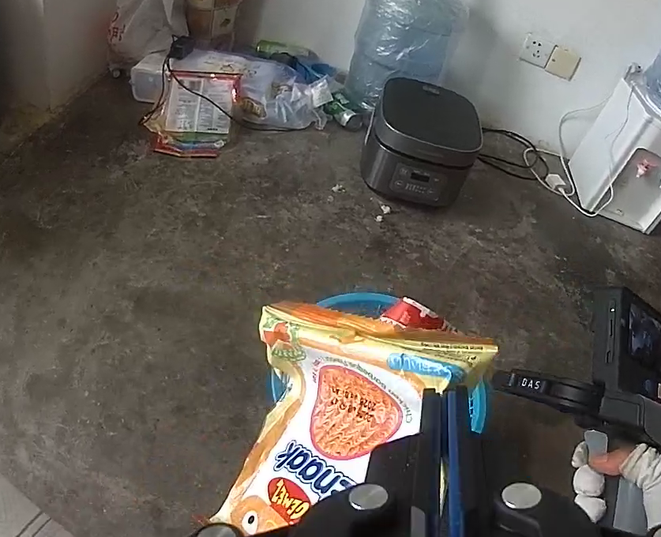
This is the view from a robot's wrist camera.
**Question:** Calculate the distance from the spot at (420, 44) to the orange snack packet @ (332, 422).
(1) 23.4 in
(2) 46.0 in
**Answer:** 2

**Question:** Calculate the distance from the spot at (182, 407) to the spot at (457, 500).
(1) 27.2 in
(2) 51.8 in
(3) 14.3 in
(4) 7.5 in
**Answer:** 1

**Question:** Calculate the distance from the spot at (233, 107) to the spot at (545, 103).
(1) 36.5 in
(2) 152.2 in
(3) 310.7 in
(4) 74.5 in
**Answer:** 1

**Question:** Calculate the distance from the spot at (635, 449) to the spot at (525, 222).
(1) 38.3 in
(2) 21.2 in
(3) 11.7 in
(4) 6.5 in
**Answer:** 1

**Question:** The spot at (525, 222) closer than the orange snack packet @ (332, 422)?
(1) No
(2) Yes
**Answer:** 1

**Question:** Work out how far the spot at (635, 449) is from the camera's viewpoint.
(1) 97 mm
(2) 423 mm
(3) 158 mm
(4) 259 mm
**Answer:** 4

